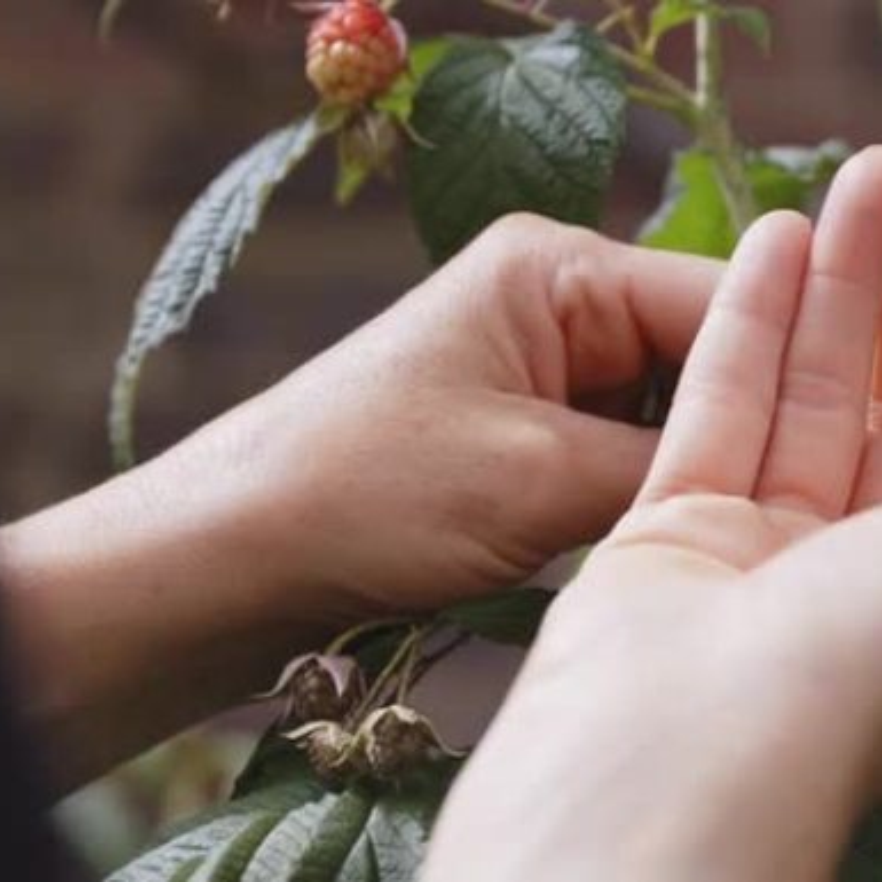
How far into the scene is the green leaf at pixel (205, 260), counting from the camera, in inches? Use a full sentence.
From where the picture was taken, the green leaf at pixel (205, 260) is about 35.6 inches away.
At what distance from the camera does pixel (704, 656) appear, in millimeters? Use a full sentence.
Looking through the camera, pixel (704, 656) is about 723 millimeters away.
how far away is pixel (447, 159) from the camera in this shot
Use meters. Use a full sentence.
The estimated depth of pixel (447, 159) from the camera is 0.890 meters.
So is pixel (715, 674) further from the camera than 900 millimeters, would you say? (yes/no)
no
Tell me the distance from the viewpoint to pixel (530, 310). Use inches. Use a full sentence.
Pixel (530, 310) lies at roughly 34.6 inches from the camera.
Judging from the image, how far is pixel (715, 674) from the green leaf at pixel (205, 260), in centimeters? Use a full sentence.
The straight-line distance between pixel (715, 674) and the green leaf at pixel (205, 260) is 21.8 centimeters.
